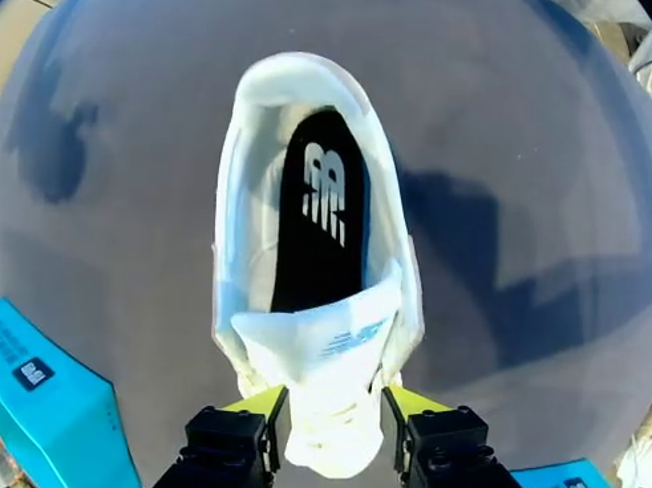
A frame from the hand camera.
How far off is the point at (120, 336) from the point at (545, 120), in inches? 18.9 inches.
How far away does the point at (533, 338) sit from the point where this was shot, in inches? 8.1 inches.
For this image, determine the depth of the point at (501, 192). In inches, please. 7.8 inches.
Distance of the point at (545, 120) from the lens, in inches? 7.4 inches.
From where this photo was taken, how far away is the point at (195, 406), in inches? 9.1 inches.
